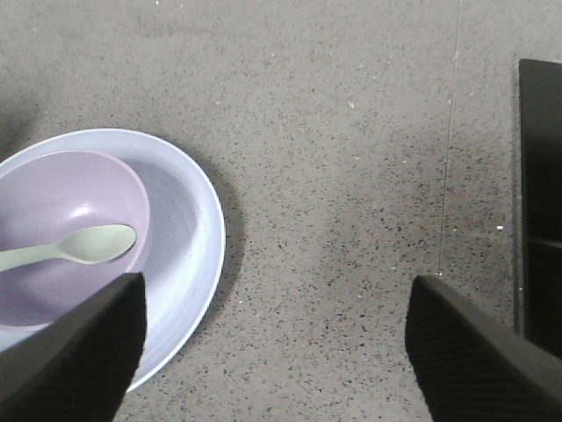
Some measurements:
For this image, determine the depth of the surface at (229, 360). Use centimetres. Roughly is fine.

30

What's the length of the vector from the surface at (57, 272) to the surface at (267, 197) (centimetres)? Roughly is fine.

17

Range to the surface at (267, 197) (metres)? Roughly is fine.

0.37

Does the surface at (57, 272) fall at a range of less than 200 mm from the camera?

No

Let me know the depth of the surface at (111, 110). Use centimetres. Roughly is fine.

43

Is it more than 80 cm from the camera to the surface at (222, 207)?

No

